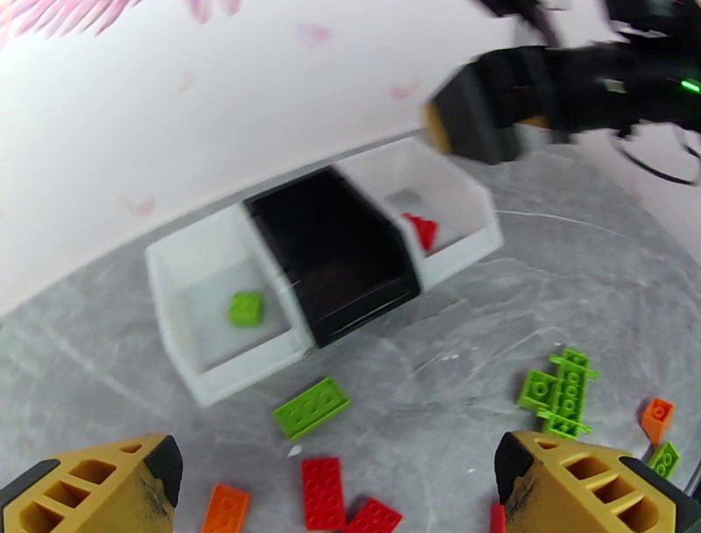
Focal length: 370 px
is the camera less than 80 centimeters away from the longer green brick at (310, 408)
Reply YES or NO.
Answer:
YES
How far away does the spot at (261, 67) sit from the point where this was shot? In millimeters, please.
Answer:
450 millimeters
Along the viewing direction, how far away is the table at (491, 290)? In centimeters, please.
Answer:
39.0 centimeters
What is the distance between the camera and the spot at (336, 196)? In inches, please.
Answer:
17.2 inches
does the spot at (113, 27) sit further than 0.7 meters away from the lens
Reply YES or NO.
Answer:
NO
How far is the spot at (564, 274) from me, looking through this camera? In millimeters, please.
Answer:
393 millimeters
